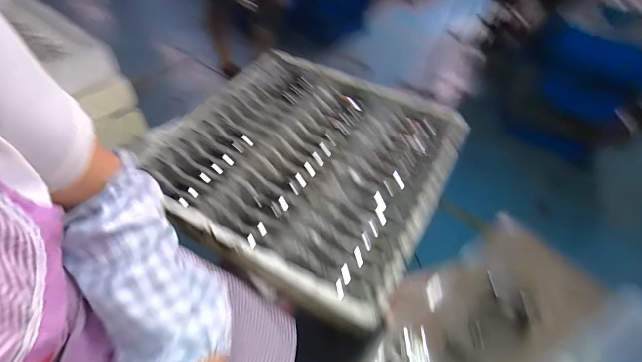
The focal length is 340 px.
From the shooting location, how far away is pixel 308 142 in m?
0.767

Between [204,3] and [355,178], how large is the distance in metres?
2.277

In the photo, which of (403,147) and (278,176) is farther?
(403,147)

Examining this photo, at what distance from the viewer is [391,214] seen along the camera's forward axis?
0.665m

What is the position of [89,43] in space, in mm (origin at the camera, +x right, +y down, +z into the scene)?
(-542, -321, 787)

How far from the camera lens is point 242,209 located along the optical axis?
2.107ft

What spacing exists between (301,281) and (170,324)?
23.3 centimetres

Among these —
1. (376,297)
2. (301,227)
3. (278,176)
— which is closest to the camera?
(376,297)

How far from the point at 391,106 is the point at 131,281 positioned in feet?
2.297

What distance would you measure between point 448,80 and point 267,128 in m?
1.995

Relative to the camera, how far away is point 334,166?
2.366 feet

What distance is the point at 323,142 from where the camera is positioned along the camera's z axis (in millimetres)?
766

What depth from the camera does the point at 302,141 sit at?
765mm

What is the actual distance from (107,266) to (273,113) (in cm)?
56.4

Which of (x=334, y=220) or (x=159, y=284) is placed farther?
(x=334, y=220)

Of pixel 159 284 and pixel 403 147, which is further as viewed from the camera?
pixel 403 147

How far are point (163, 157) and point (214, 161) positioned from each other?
10.2 centimetres

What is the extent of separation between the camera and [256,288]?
1.959ft

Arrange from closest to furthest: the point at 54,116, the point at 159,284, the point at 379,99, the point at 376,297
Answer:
the point at 54,116, the point at 159,284, the point at 376,297, the point at 379,99

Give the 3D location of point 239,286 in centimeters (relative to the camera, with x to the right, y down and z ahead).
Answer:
(-13.6, 17.6, 56.1)

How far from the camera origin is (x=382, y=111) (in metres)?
0.847

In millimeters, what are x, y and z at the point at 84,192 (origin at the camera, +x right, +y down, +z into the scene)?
(-226, 11, 322)

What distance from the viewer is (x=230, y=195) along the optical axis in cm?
65.0
